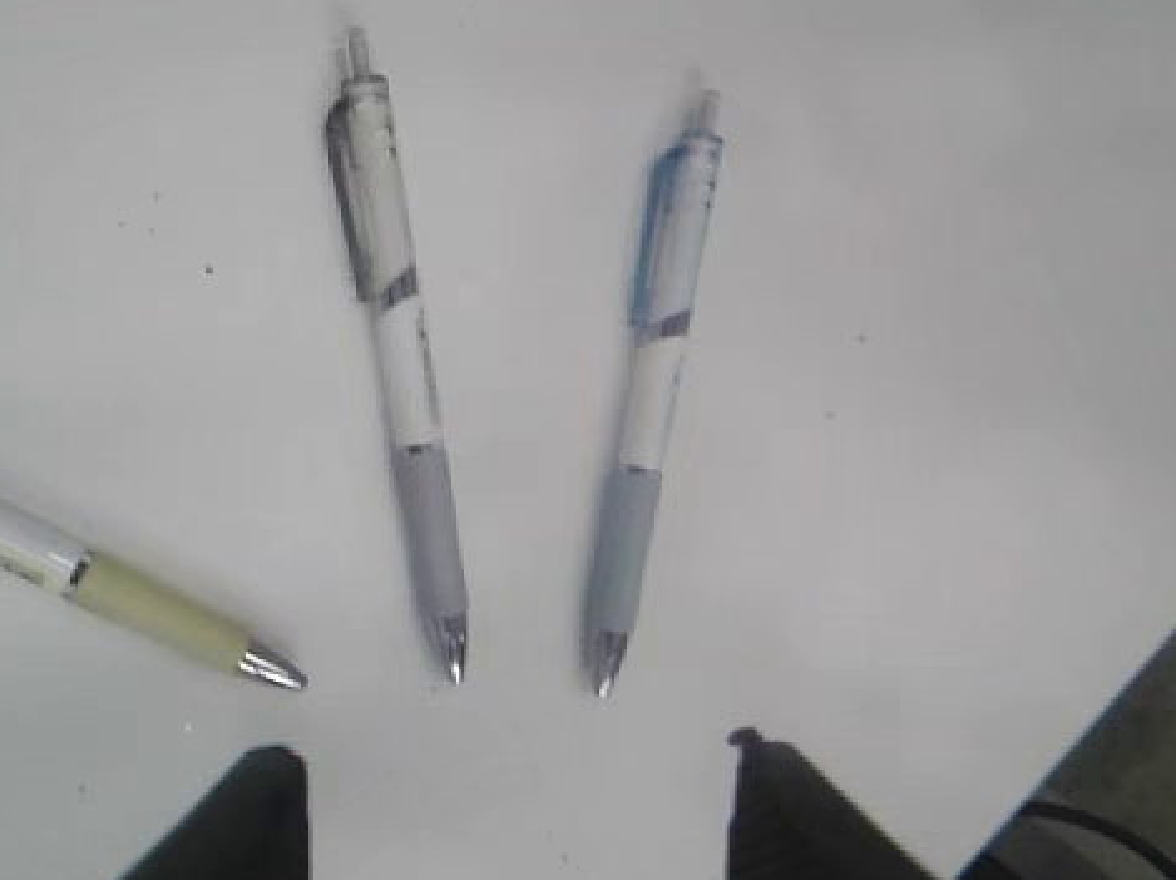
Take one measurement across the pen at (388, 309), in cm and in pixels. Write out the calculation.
Real size ≈ 14.9 cm
Opposite edges: (346, 42), (447, 674)
Size in the image = √((447 − 346)² + (674 − 42)²) = 640 px
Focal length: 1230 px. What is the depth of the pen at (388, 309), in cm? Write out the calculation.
Distance from the camera = focal length × real size ÷ size in the image = 1230 × 14.9 ÷ 640 = 28.6 cm
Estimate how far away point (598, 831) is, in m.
0.307
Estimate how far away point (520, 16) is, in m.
0.298
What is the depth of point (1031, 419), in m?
0.341
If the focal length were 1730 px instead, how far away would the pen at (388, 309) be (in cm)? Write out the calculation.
Distance from the camera = focal length × real size ÷ size in the image = 1730 × 14.9 ÷ 640 = 40.3 cm
